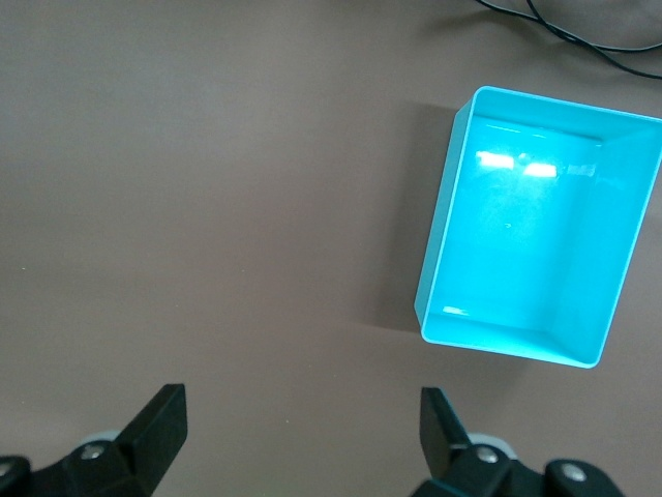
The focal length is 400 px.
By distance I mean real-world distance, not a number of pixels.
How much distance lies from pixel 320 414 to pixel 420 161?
0.425 meters

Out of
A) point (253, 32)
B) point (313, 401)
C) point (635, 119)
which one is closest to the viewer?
point (635, 119)

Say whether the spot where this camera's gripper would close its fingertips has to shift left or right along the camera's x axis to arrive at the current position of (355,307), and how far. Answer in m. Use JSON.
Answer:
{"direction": "right", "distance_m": 0.044}

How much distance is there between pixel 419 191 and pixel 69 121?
0.514 m

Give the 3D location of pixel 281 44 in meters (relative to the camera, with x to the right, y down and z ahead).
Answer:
(-0.072, -0.286, 0.552)

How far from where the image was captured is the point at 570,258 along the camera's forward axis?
1.966ft

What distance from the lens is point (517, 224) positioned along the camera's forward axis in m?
0.592

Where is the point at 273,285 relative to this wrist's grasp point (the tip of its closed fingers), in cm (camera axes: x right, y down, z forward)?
(-8.0, -0.7, 44.4)

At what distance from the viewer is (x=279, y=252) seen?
60.0cm

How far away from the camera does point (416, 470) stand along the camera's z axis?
65.9cm

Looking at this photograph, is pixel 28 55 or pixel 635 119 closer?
pixel 635 119

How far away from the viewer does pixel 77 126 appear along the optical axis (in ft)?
1.870

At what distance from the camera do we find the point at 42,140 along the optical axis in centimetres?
57.3

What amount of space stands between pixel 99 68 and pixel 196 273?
31.8 centimetres

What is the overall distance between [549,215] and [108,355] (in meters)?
0.711

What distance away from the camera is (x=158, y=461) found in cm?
12.6

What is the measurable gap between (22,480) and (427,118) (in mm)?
570

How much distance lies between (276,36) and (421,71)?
0.680 ft

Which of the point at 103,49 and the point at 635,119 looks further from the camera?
the point at 103,49

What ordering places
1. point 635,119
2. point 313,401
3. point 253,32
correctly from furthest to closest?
1. point 313,401
2. point 253,32
3. point 635,119

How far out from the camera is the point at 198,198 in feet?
1.924

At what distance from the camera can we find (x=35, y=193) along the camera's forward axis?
23.04 inches

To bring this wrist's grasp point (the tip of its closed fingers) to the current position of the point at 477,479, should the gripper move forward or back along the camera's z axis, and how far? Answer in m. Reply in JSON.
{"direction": "back", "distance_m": 0.069}

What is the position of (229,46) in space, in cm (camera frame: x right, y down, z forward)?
(-14.5, -28.3, 55.2)

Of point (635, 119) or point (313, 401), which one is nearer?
point (635, 119)

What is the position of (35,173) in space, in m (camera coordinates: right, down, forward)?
(-0.436, -0.112, 0.580)

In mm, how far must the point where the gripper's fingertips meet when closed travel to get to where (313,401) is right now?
509
